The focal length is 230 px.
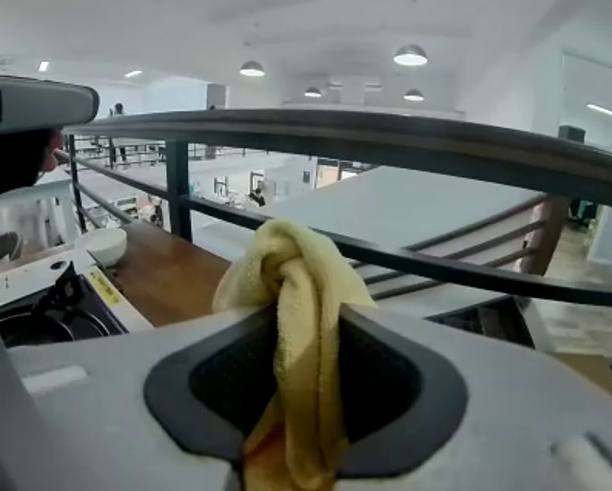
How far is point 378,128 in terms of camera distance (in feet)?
0.962

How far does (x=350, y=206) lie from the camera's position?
1.960 m

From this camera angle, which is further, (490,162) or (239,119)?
(239,119)

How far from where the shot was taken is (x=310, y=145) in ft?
1.164

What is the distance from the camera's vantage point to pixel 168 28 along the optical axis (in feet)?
10.602

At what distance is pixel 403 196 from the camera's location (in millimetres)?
1746

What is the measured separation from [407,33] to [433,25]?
1.937 ft

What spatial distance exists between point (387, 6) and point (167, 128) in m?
4.563

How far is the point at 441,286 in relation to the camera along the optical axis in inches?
69.52

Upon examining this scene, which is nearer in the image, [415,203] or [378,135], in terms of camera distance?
[378,135]

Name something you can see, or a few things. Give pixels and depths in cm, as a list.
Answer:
- dark railing [440, 148]: 26.6 cm

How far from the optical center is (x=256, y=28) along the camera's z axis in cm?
359.0

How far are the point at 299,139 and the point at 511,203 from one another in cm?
183.6

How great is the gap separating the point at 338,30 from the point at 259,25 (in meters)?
1.716

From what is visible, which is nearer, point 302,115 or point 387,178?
point 302,115

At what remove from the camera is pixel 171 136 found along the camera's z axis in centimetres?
50.6

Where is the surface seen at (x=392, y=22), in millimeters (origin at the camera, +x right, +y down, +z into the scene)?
(1637, -4060, 2903)

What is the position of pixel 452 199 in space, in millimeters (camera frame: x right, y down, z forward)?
(1124, -307, 1577)
